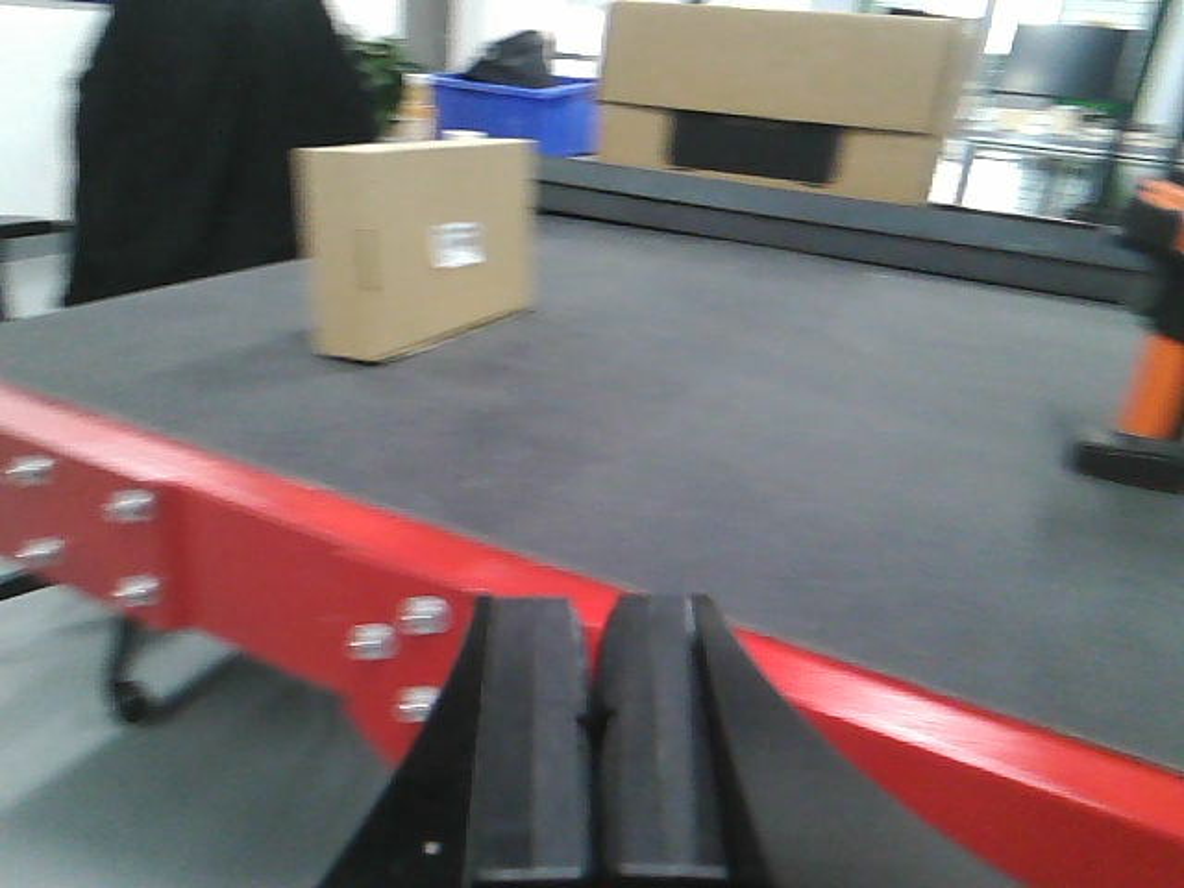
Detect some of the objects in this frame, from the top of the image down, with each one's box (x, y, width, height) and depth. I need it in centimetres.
1. brown cardboard box: [599, 2, 378, 202], 133.1 cm
2. brown cardboard box: [296, 141, 239, 220], 68.6 cm

